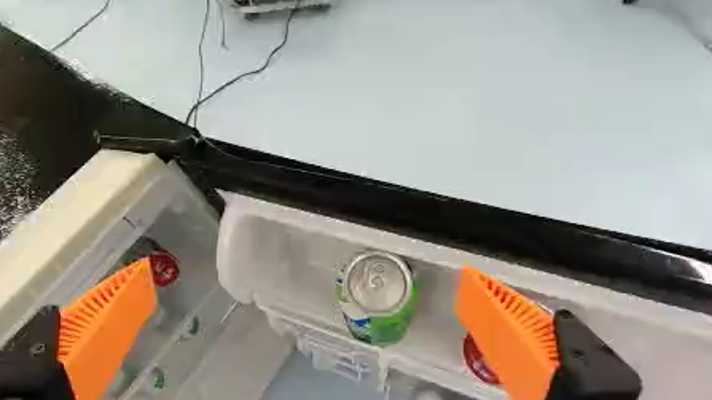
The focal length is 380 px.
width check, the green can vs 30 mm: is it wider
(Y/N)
Y.
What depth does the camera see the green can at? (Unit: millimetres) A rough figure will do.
Maybe 294 mm.
